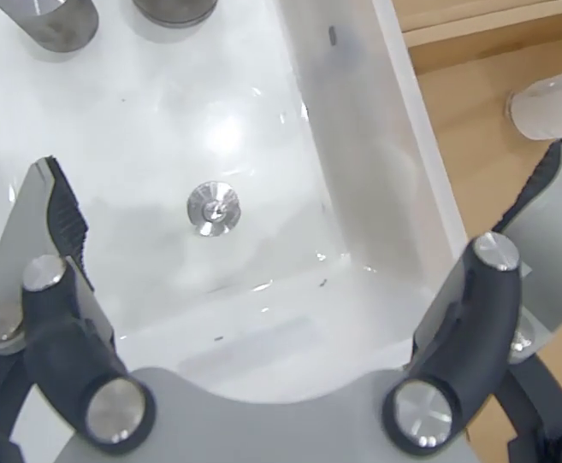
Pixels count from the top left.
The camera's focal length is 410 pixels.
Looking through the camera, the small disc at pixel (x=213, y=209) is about 24 centimeters away.
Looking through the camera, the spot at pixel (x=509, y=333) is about 8 centimeters away.
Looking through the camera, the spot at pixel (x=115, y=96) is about 22 centimeters away.
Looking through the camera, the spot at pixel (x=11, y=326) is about 9 centimeters away.
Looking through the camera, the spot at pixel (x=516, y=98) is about 26 centimeters away.
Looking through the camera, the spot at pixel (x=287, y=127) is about 24 centimeters away.
